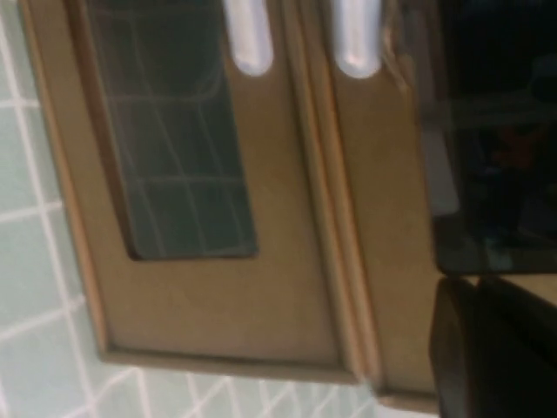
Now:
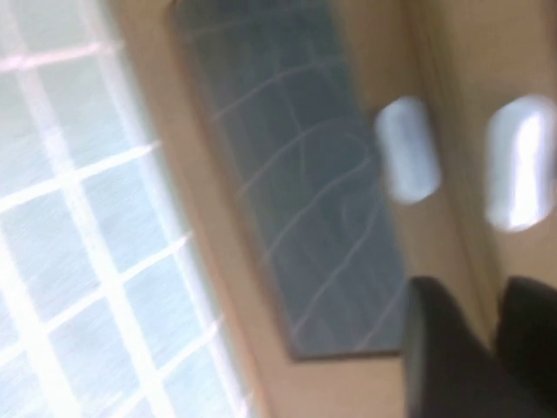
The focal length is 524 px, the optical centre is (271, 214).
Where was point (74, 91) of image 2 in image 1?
out of view
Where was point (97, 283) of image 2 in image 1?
out of view
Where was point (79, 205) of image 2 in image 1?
out of view
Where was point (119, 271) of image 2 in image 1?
out of view
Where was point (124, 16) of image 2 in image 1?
out of view
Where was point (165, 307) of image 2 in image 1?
out of view
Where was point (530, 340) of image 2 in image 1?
on the gripper
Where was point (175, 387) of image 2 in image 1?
out of view
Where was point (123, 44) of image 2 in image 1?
out of view
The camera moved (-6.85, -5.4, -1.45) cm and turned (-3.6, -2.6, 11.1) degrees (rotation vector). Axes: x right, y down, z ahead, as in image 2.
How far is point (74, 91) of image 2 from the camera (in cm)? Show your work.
Same point in image 1: out of view, so can't triangulate
Estimated depth: about 23.4 cm
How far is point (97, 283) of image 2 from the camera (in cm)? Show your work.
Same point in image 1: out of view, so can't triangulate
Estimated depth: about 22.6 cm
